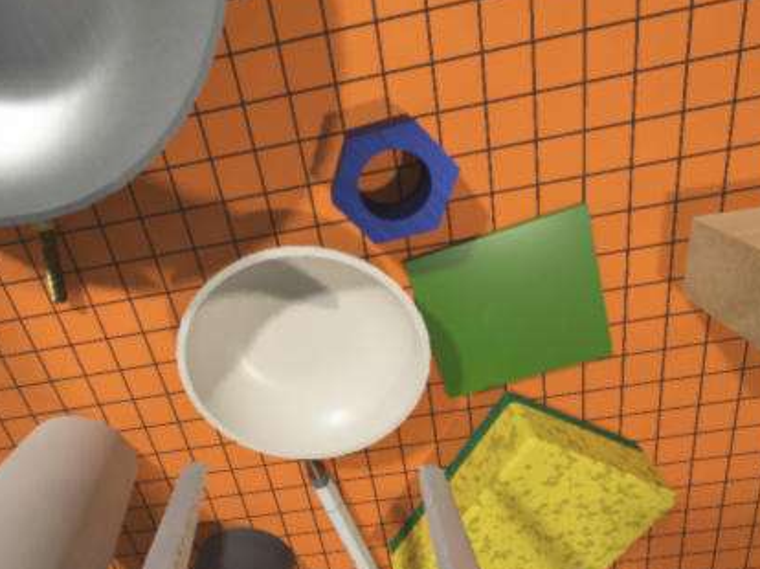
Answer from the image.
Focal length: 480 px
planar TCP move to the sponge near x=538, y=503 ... 95 mm to the right / 66 mm down
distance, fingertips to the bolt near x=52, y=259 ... 129 mm
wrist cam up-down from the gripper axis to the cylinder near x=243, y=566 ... 124 mm down
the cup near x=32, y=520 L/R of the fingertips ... Left
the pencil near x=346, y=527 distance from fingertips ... 128 mm
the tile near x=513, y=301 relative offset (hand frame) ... 82 mm to the right / 14 mm up / 71 mm forward
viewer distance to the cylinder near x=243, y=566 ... 236 mm
